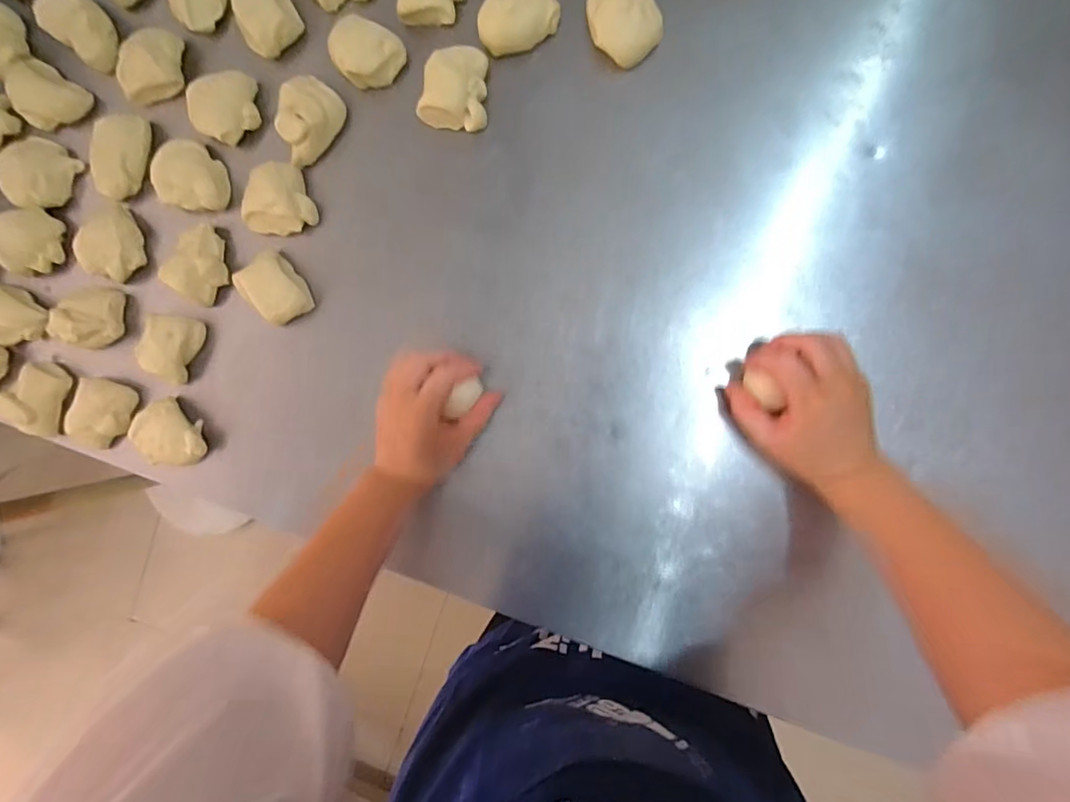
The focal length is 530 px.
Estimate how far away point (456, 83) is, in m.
0.467
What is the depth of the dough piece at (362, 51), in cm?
48.7
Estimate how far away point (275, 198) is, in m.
0.485
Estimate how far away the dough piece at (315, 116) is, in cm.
49.7
